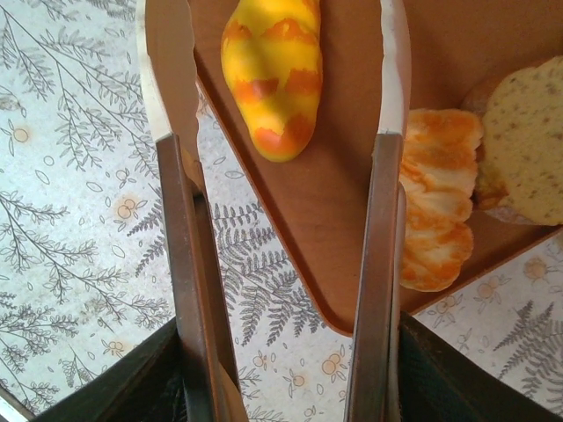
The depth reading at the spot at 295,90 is 19.2 centimetres.
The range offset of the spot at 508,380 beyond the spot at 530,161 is 4.3 centimetres.
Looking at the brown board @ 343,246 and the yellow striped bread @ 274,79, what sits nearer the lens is the yellow striped bread.
